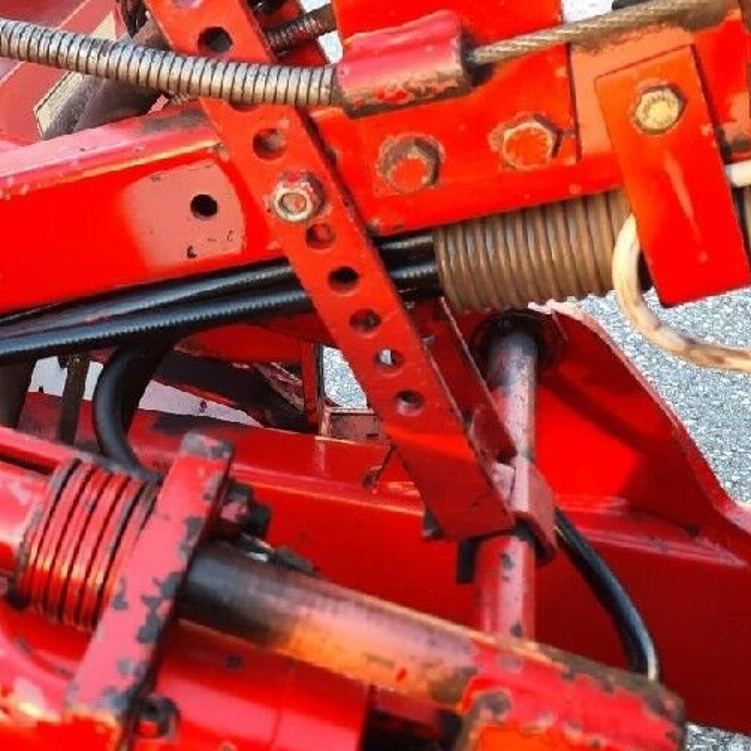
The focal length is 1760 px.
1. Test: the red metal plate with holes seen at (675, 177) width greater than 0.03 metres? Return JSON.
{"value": true}
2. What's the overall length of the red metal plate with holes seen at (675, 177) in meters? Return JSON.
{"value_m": 0.106}
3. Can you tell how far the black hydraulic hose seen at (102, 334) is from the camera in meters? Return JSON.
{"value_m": 0.937}
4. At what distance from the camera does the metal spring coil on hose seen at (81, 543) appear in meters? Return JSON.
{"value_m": 0.757}
